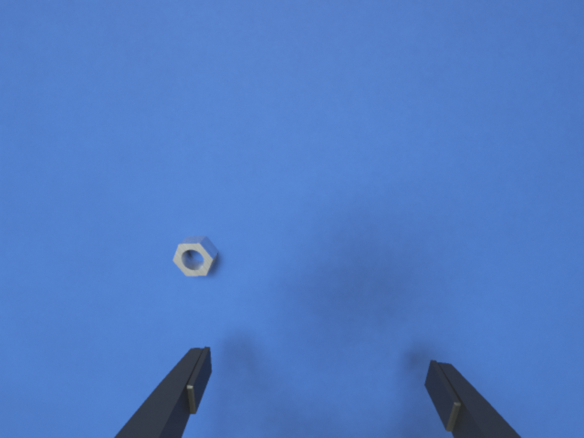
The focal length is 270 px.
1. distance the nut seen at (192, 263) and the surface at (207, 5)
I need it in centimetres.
It comes to 10.1 cm.
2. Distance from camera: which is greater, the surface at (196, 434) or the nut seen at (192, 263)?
The surface at (196, 434) is deeper.
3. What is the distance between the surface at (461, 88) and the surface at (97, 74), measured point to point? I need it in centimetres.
~13.6 cm
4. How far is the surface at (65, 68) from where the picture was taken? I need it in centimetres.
Close to 10.5 cm.
